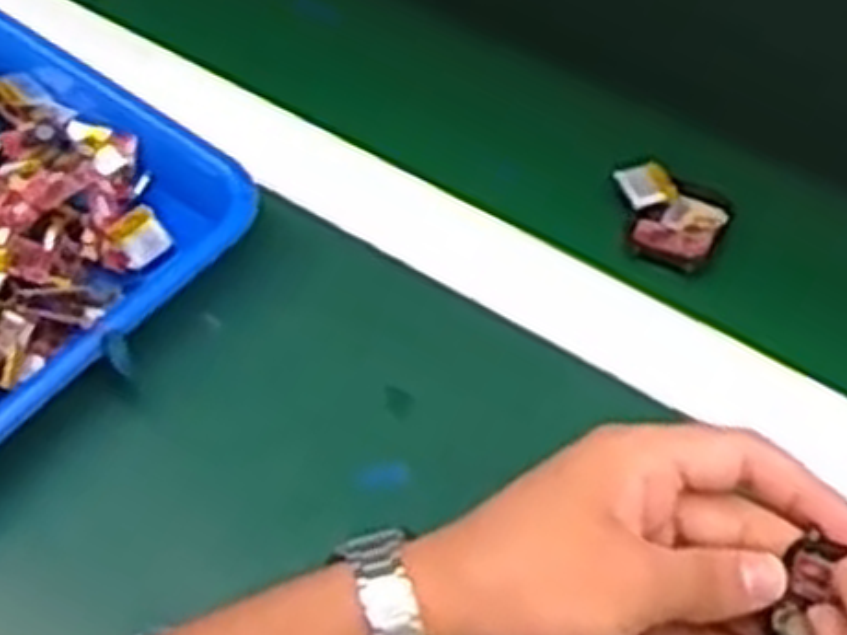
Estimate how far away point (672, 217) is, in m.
0.60
